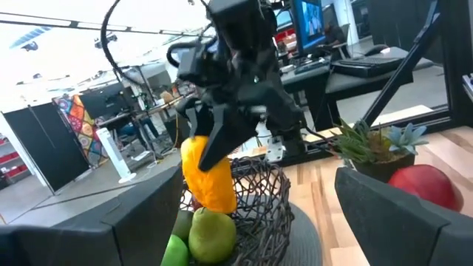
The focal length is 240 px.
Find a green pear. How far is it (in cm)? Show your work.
Position in the image: (213, 232)
Edges: (189, 232), (235, 241)
Size in pixels = sqrt((235 - 189)**2 + (241 - 232)**2) = 47 px
Actual size ~ 7.2 cm
Depth = focal length * actual size / size in pixels = 240 * 7.2 / 47 = 36.8 cm
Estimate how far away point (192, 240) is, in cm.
36.4
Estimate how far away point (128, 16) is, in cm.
404.6
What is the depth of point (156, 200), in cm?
7.9
